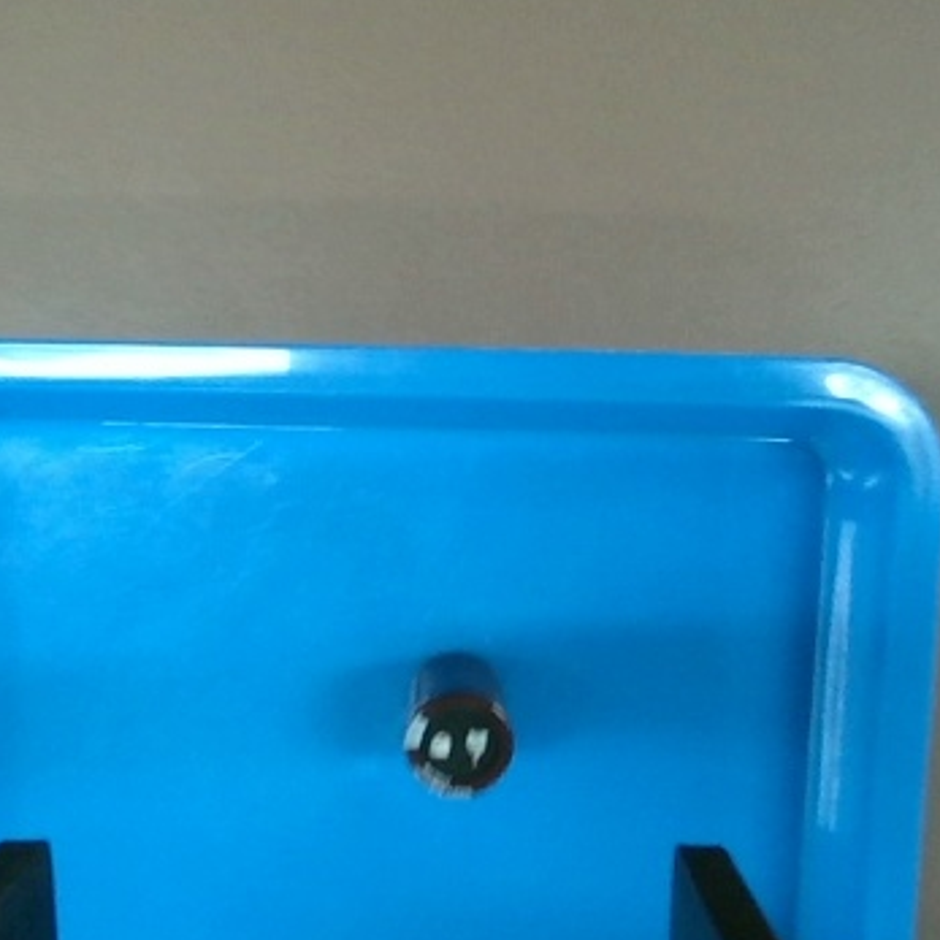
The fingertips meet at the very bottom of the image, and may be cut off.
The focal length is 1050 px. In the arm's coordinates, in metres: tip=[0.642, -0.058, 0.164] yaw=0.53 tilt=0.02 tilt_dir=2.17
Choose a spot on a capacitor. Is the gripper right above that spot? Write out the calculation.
Capacitor: at (459, 730)
Spot straight below the gripper: (397, 663)
Error right in the image ≈ 0.018 m
Error up in the image ≈ -0.008 m
Image right, in the arm's axes = (cos(yaw), sin(yaw)) = (cos(0.53), sin(0.53)) = (0.863, 0.506)
Image up, in the arm's axes = (-sin(yaw), cos(yaw)) = (-0.506, 0.863)
Move = error right × image right + error up × image up = 0.018 × (0.863, 0.506) + (-0.008) × (-0.506, 0.863) = (0.020, 0.002) m
New position = tip + move = (0.642, -0.058) + (0.020, 0.002) = (0.662, -0.056) m
Length of the move = √(0.020² + 0.002²) = 0.02010 m
Lined up (within 0.02 m)? 0.02010 ≥ 0.02, so no
